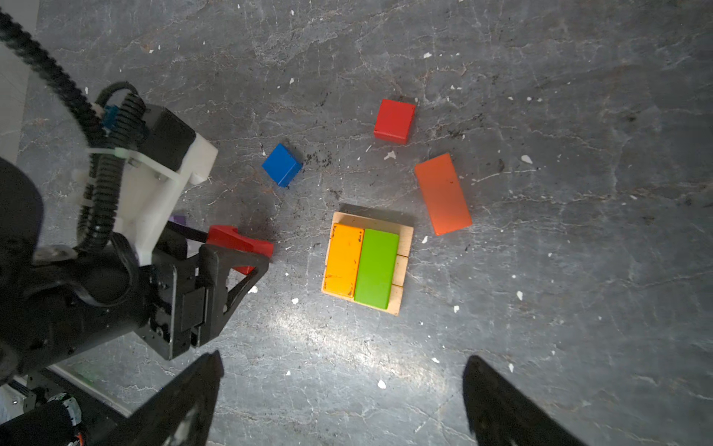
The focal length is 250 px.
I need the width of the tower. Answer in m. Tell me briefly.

Around 0.070 m, I'd say.

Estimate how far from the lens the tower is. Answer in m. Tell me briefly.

Approximately 0.215 m.

